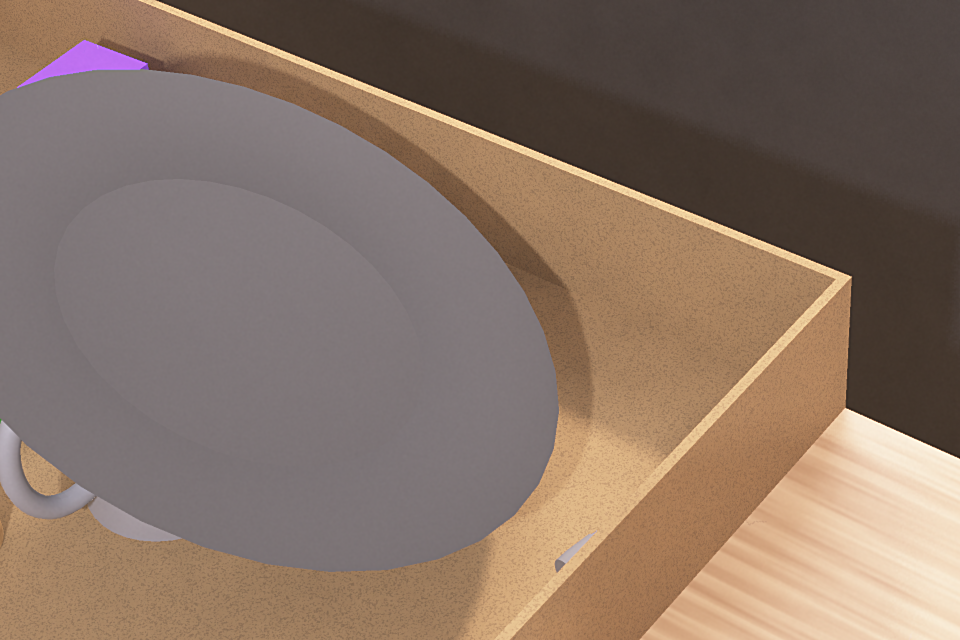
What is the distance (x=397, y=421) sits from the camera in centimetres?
79.5

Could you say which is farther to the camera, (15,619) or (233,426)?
(15,619)

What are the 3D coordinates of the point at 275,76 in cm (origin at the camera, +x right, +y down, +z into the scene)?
(-10.2, -12.1, 100.2)

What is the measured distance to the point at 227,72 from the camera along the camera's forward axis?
102.7cm

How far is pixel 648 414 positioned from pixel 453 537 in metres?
0.163

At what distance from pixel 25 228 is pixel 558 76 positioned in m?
0.666

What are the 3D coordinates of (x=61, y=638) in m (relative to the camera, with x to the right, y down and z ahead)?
(-0.169, 0.129, 0.814)

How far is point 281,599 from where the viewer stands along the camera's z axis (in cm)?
82.0

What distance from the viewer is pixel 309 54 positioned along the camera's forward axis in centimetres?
155.8

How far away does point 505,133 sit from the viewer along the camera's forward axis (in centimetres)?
145.8

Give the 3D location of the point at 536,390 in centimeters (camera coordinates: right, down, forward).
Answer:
(2.3, 2.9, 83.0)

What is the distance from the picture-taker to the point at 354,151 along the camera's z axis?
0.892 metres

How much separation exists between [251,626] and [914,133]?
1.903 ft

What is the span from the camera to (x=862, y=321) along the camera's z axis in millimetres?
1329

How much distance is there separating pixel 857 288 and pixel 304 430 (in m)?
0.633

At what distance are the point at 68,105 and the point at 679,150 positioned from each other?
60.3 cm

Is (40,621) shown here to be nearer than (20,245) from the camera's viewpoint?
No

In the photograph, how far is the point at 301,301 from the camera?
2.692ft

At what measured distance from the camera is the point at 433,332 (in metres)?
0.840

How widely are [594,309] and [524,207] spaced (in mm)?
58
